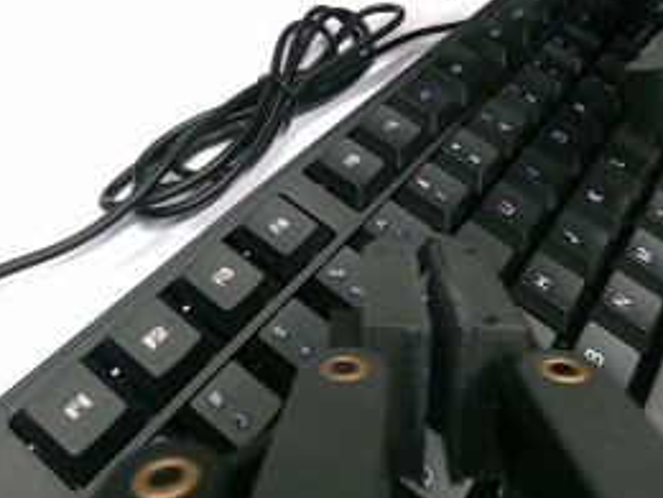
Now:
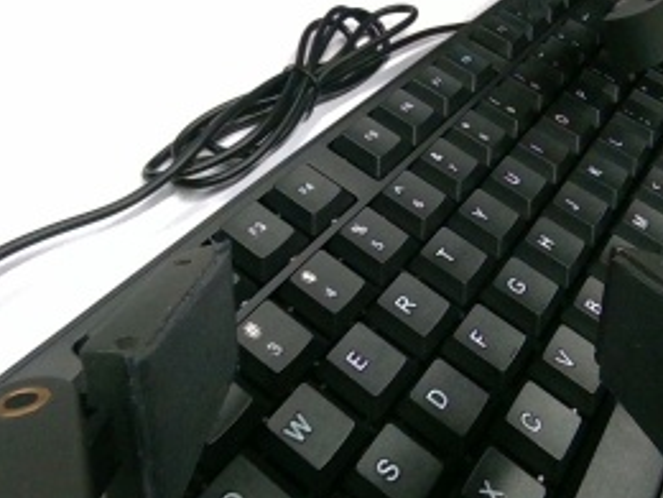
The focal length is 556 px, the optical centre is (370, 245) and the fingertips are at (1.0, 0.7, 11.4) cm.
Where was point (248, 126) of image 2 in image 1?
[219, 144]
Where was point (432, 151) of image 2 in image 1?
[418, 177]
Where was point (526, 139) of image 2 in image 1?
[521, 160]
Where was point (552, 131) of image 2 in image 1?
[549, 151]
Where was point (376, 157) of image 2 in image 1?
[356, 185]
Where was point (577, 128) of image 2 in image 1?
[576, 147]
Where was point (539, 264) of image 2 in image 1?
[534, 307]
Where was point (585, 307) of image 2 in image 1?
[585, 357]
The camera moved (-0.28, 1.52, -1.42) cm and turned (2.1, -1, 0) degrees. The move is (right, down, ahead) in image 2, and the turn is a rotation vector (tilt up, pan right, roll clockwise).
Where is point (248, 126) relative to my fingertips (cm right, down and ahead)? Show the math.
In image 1: (219, 144)
Lens distortion: small
Without the rotation = (219, 144) rotated by (-2.1, 1, 0) degrees = (230, 165)
Parallax in y = 165 - 126 = 39 px
Pixels from centre = 165 - 245 = -80 px
Depth = (focal length * move down - pixels from centre * move ahead) / parallax = (556 * 1.52 - (-80) * (-1.42)) / 39 = (845.12 - 113.6) / 39 = 731.52 / 39 = 18.8 cm
Right of the camera = (x - centre x) * depth / focal length = (248 - 370) * 18.8 / 556 = -4.1 cm
Down from the camera = (y - centre y) * depth / focal length = (126 - 245) * 18.8 / 556 = -4.0 cm
From the fingertips = (right, down, depth) - fingertips = (-4.1, -4.0, 18.8) - (1.0, 0.7, 11.4) = (-5.1, -4.7, 7.4) cm
Between the fingers? no
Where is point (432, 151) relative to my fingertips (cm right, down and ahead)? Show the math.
In image 1: (418, 177)
Lens distortion: small
Without the rotation = (418, 177) rotated by (-2.1, 1, 0) degrees = (428, 198)
Parallax in y = 198 - 151 = 47 px
Pixels from centre = 198 - 245 = -47 px
Depth = (focal length * move down - pixels from centre * move ahead) / parallax = (556 * 1.52 - (-47) * (-1.42)) / 47 = (845.12 - 66.74) / 47 = 778.38 / 47 = 16.6 cm
Right of the camera = (x - centre x) * depth / focal length = (432 - 370) * 16.6 / 556 = 1.9 cm
Down from the camera = (y - centre y) * depth / focal length = (151 - 245) * 16.6 / 556 = -2.8 cm
From the fingertips = (right, down, depth) - fingertips = (1.9, -2.8, 16.6) - (1.0, 0.7, 11.4) = (0.9, -3.5, 5.2) cm
Between the fingers? no
